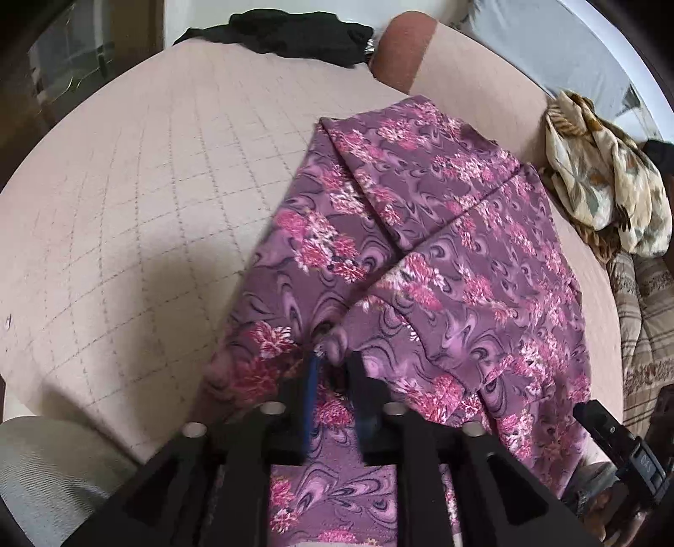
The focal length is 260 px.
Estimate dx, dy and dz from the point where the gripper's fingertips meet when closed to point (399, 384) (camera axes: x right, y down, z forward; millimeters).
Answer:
(36, 18, 2)

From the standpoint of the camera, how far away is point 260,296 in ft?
0.461

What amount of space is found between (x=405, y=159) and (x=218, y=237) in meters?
0.203

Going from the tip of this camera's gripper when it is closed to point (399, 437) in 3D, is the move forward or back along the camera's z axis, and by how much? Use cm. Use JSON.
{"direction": "back", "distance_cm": 6.4}

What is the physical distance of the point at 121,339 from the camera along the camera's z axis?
10.6 cm

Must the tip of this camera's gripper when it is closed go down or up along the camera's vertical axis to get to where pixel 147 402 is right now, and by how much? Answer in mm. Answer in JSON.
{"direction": "down", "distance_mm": 24}

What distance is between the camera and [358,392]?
0.087 metres

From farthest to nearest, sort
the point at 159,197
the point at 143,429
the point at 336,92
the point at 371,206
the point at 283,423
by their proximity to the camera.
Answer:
1. the point at 336,92
2. the point at 371,206
3. the point at 159,197
4. the point at 143,429
5. the point at 283,423

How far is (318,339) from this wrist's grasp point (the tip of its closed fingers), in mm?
14

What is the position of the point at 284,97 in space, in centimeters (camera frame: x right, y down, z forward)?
(-6.0, -23.8, 25.4)

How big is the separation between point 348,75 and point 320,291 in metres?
0.442

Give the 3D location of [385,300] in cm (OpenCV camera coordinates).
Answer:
(3.0, 0.7, 14.7)

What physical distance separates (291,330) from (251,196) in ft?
0.332

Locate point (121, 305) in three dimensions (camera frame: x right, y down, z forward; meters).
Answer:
(-0.122, 0.010, 0.113)

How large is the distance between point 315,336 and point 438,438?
3.48 inches

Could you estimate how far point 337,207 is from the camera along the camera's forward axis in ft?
0.614

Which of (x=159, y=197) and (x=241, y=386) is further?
(x=159, y=197)

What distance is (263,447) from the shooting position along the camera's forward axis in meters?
0.060

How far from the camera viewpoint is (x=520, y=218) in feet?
0.909

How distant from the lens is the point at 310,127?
0.762ft

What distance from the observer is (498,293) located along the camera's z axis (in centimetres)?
19.5

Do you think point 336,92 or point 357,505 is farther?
point 336,92

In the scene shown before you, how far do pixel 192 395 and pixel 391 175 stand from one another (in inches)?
9.08

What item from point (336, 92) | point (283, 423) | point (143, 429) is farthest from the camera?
point (336, 92)

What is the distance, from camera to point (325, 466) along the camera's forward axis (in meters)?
0.111

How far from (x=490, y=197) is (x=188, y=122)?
35.5 cm
